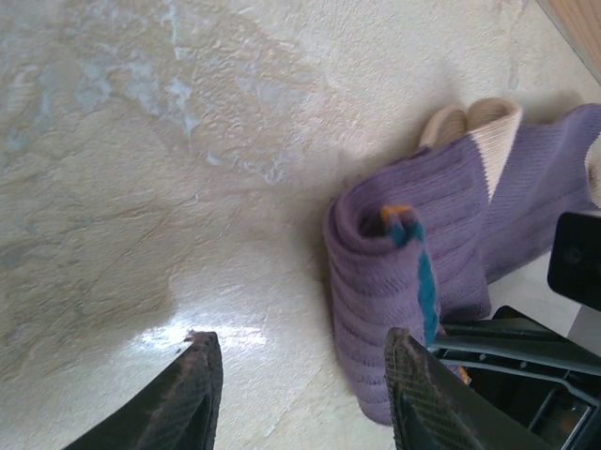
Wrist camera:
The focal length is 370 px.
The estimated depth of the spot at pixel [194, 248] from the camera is 0.109 m.
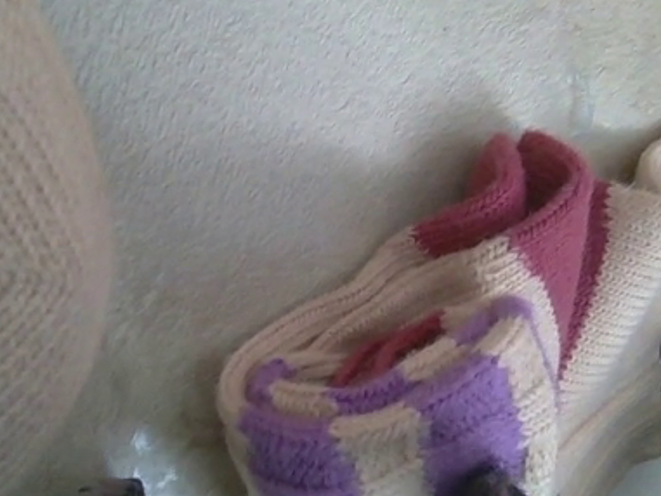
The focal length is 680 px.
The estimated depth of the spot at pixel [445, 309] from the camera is 0.102 m.
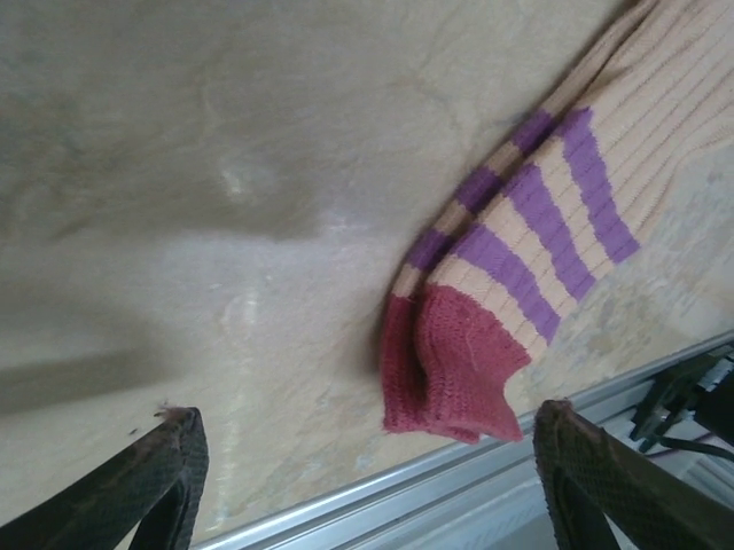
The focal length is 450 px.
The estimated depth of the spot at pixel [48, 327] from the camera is 0.087 m.
